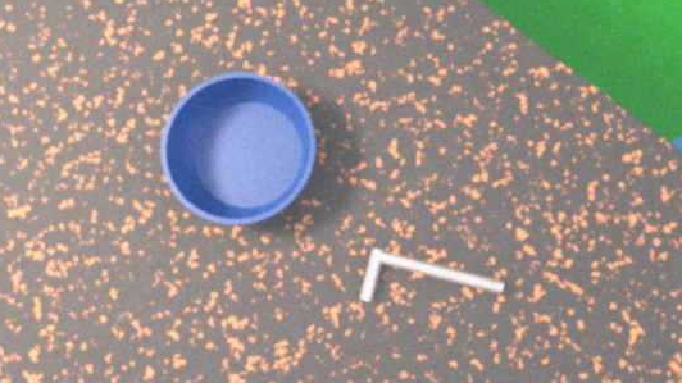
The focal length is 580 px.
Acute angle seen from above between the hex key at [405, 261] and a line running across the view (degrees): 15
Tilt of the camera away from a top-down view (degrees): 9
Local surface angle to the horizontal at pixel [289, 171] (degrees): 1
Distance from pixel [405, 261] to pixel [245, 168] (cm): 12.4
